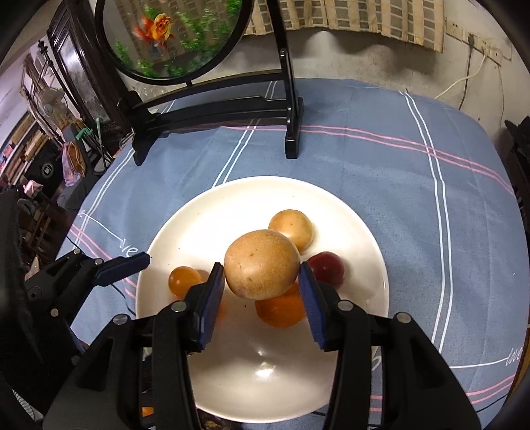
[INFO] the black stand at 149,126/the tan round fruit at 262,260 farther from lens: The black stand.
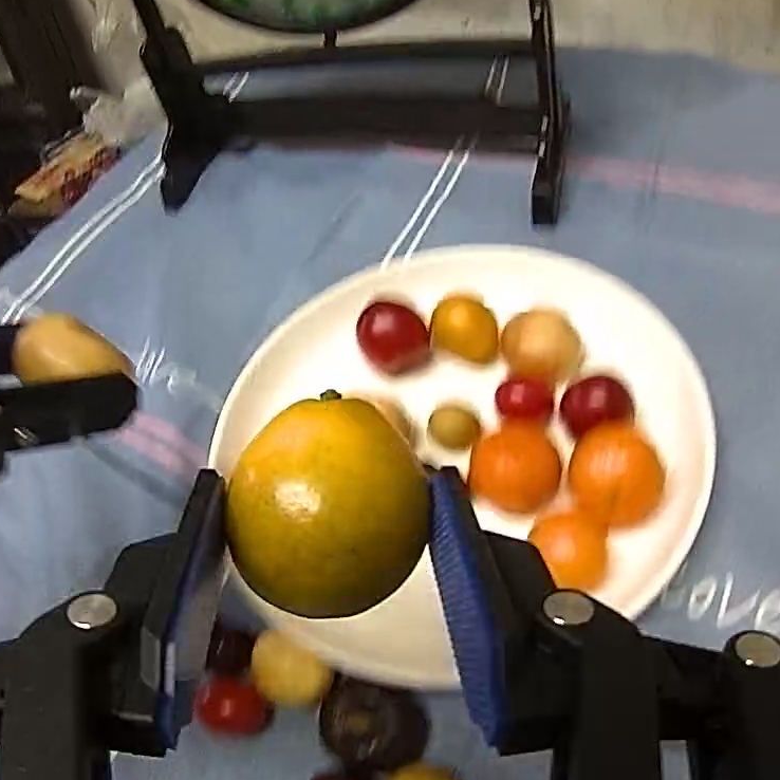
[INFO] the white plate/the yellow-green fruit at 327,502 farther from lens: The white plate.
